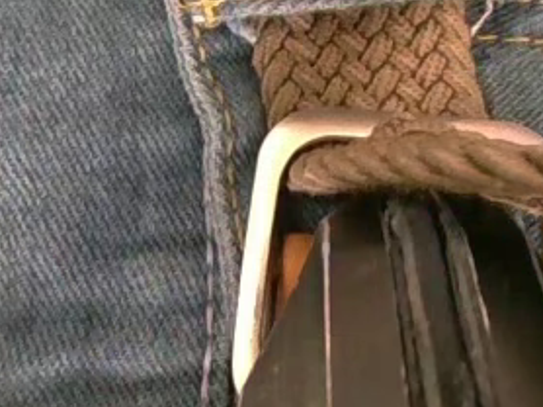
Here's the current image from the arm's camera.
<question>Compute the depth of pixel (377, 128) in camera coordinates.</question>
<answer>Roughly 89 mm</answer>
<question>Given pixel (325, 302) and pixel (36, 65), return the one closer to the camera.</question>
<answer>Pixel (325, 302)</answer>
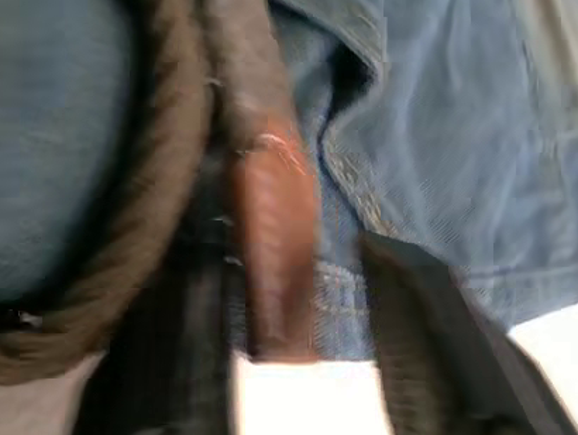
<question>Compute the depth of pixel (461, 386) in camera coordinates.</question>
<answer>Roughly 63 mm</answer>
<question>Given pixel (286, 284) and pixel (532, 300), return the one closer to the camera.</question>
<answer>Pixel (286, 284)</answer>
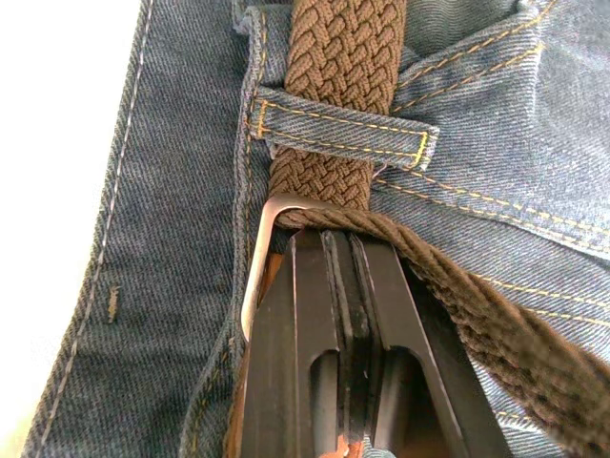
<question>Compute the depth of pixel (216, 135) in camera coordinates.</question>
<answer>Roughly 98 mm</answer>
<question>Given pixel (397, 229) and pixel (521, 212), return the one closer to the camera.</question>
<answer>Pixel (397, 229)</answer>
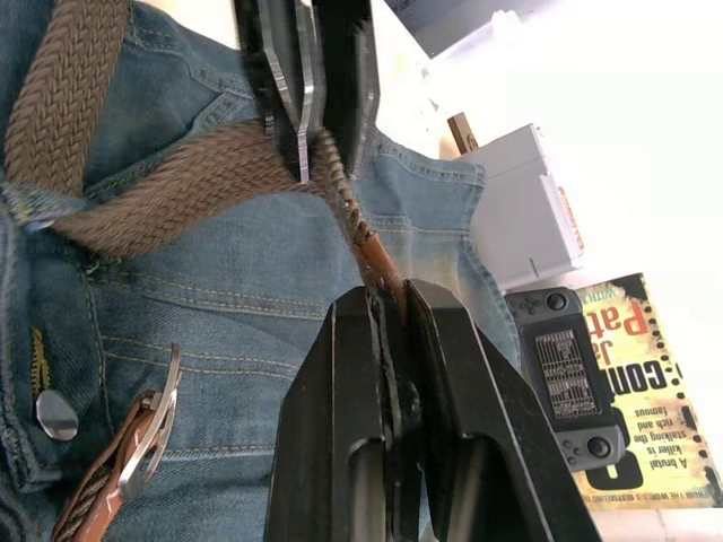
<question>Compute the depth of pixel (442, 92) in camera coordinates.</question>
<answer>Roughly 582 mm</answer>
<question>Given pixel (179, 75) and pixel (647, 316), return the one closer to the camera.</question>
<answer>Pixel (179, 75)</answer>
